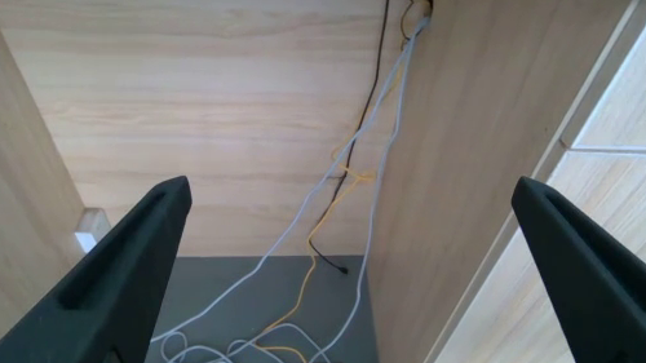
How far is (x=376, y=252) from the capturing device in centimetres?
106.5

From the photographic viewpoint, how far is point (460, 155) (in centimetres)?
59.3

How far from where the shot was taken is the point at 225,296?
3.644ft

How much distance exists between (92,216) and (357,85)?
688 mm

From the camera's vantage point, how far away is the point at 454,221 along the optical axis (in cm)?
60.9

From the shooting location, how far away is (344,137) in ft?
3.087

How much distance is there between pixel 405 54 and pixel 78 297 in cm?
75.5

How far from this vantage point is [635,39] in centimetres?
30.2

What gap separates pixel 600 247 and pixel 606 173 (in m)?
0.322

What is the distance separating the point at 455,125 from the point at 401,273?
1.170 ft

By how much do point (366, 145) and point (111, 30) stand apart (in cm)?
52.3

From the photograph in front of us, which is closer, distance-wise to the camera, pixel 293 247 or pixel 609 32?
pixel 609 32

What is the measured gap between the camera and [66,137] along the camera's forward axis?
923 millimetres

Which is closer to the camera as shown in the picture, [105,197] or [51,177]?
[51,177]

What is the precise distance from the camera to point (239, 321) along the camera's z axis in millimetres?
1069

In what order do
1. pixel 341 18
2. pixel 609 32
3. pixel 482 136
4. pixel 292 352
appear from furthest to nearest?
pixel 292 352 → pixel 341 18 → pixel 482 136 → pixel 609 32

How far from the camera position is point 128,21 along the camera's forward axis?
0.764m

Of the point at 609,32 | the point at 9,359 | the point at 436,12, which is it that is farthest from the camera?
the point at 436,12

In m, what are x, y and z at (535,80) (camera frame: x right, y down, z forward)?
(0.202, -0.095, 0.424)

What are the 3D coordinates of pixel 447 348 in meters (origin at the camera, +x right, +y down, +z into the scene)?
(0.184, 0.248, 0.633)

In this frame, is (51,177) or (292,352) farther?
(292,352)

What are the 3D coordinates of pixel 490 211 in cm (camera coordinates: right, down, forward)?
(19.3, 3.6, 50.6)

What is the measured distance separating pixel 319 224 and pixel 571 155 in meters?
0.802
